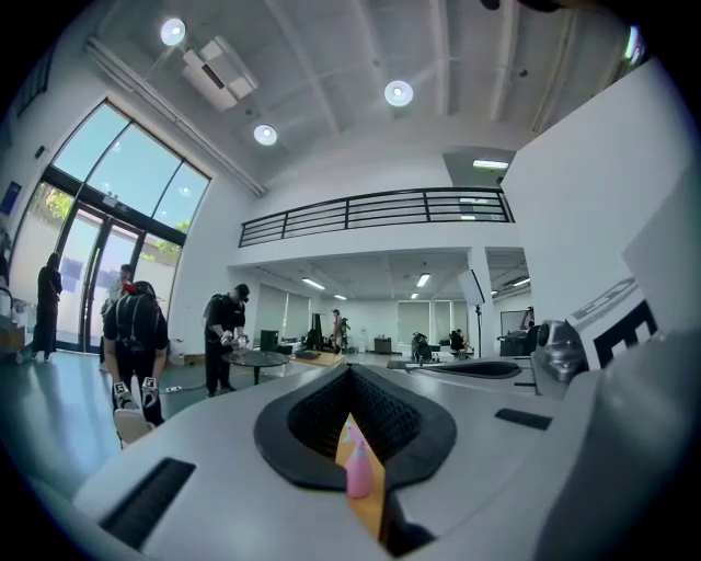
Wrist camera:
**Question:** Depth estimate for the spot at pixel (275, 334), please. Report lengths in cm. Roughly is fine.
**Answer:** 422 centimetres

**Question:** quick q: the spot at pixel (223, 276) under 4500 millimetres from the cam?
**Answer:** yes

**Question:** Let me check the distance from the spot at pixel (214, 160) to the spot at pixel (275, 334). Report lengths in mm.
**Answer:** 4712 millimetres

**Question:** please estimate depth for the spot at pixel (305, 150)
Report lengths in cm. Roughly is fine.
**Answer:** 352 centimetres

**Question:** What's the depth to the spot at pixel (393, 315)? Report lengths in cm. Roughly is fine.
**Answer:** 558 centimetres

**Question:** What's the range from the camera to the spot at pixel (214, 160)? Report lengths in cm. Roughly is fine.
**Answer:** 269 centimetres

